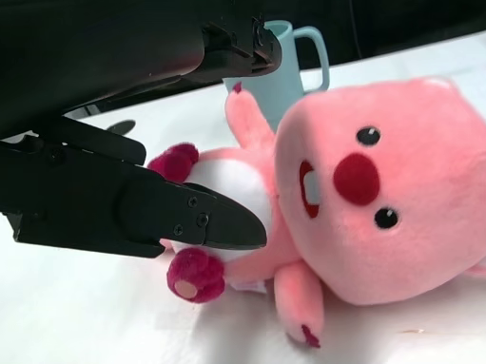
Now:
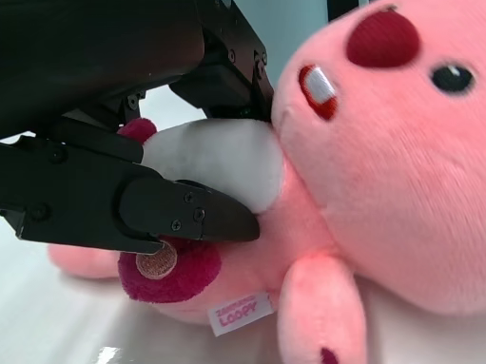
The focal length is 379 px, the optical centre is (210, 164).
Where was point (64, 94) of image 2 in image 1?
on the gripper
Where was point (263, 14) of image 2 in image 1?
[251, 83]
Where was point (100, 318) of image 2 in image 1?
[155, 309]
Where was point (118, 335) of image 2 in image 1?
[169, 318]
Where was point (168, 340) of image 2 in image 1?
[204, 318]
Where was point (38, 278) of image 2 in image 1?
[104, 287]
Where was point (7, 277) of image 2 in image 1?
[79, 288]
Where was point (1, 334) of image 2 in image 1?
[86, 326]
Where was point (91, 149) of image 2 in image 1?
on the gripper
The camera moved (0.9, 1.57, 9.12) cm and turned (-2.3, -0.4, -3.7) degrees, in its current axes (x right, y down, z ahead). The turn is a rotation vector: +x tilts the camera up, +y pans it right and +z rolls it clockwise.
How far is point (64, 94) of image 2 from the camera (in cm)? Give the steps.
Match in image 1: it moves with the camera, so can't triangulate
Depth ≈ 6.5 cm
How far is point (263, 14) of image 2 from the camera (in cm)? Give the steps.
Match in image 1: (251, 83)
Lens distortion: small
With the camera's turn undone = (251, 83) rotated by (2.3, 0.4, 3.7) degrees = (260, 70)
Disparity in y = 70 - 14 = 56 px
Pixels from centre = 70 - 164 = -94 px
Depth = (focal length · move down - pixels from centre · move ahead) / disparity = (379 · 1.57 - (-94) · 9.12) / 56 = (595.03 - (-857.28)) / 56 = 1452.31 / 56 = 25.9 cm
